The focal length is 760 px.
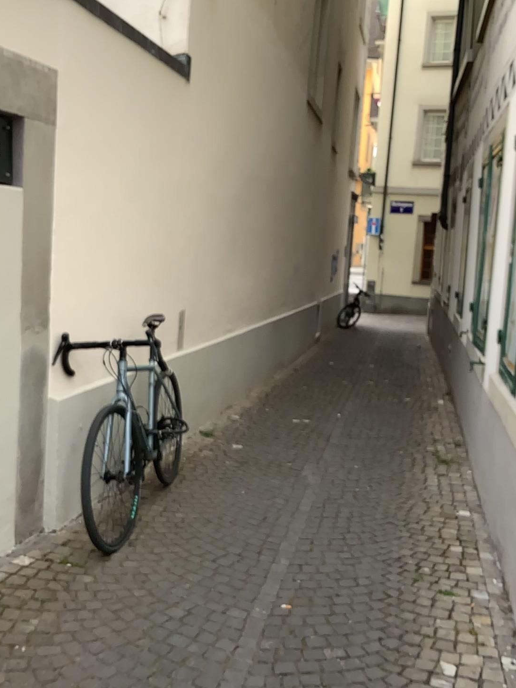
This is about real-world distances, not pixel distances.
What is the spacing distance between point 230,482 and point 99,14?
2.76m

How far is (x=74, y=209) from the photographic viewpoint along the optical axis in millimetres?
3652

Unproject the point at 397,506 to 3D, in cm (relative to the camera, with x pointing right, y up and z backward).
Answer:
(81, -95, -445)

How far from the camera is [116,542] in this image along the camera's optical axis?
142 inches

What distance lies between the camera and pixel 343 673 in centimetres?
267

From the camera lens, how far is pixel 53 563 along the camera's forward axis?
330 cm

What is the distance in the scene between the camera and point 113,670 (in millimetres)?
2589

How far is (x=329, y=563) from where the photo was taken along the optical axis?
363cm

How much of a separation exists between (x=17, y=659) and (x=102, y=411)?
60.2 inches

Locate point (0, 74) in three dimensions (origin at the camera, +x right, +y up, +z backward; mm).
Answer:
(-1023, 1069, -3026)

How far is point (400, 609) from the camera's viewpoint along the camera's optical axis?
10.3 feet

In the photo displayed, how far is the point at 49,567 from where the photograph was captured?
128 inches

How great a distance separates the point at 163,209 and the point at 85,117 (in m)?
1.09

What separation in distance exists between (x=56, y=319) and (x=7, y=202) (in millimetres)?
651

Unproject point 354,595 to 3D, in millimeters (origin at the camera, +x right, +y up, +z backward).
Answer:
(416, -1083, -3291)

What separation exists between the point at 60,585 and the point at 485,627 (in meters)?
1.70

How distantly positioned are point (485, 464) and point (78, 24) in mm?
3157

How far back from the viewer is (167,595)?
10.4ft
